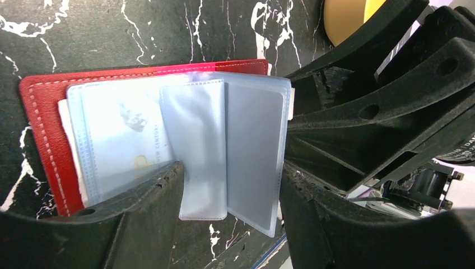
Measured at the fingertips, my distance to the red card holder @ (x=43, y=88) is 99mm.
